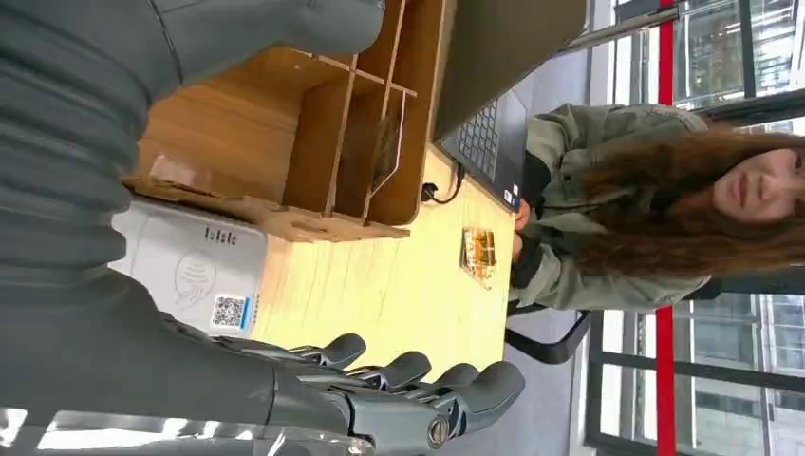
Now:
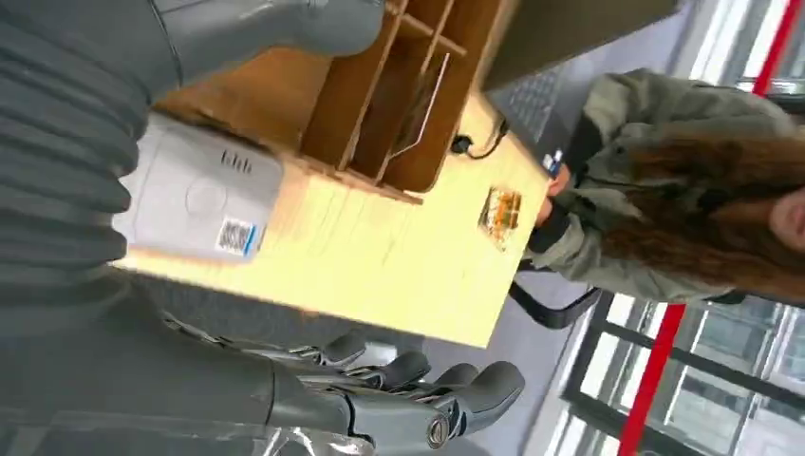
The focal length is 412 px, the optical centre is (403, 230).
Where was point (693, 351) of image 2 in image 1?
[693, 361]
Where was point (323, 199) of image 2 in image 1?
[308, 265]
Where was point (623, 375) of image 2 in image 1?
[637, 405]
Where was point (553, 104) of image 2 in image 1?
[498, 147]
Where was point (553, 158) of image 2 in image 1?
[512, 192]
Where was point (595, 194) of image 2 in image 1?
[558, 220]
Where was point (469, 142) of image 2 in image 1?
[434, 188]
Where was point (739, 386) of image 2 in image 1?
[748, 385]
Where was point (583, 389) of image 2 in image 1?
[603, 430]
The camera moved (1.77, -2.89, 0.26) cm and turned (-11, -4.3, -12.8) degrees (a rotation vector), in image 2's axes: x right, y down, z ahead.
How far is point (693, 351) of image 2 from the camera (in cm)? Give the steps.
In image 1: (693, 361)
Lens distortion: small
With the camera's turn undone = (693, 361) rotated by (11, 4.3, 12.8) degrees = (695, 346)
Disparity in y = 346 - 351 = -5 px, too small to triangulate
Estimated depth: about 283.8 cm
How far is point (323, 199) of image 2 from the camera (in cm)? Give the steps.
In image 1: (308, 265)
Lens distortion: small
With the camera's turn undone = (308, 265) rotated by (11, 4.3, 12.8) degrees = (343, 168)
Disparity in y = 168 - 199 = -31 px
Pixels from centre = 168 - 230 = -62 px
Depth = (focal length * move down - pixels from centre * move ahead) / disparity = (412 * (-2.89) - (-62) * 0.26) / (-31) = (-1190.68 - (-16.12)) / (-31) = -1174.56 / (-31) = 37.9 cm
